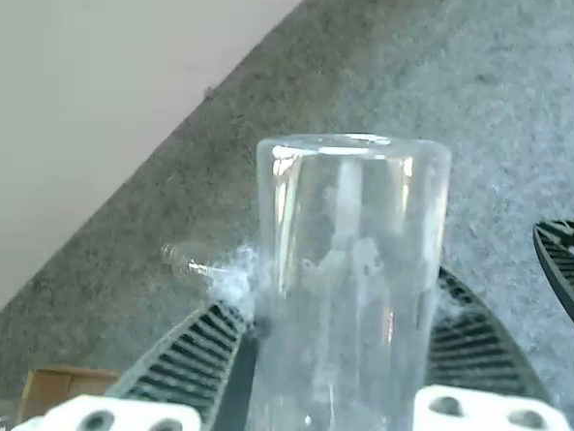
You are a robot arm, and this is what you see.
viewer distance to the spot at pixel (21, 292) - 17.2in
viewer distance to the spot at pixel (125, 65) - 14.6in
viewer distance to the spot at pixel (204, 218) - 15.8in
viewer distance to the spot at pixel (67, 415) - 2.9in
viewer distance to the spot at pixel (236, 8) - 16.2in
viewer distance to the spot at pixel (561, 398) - 10.7in
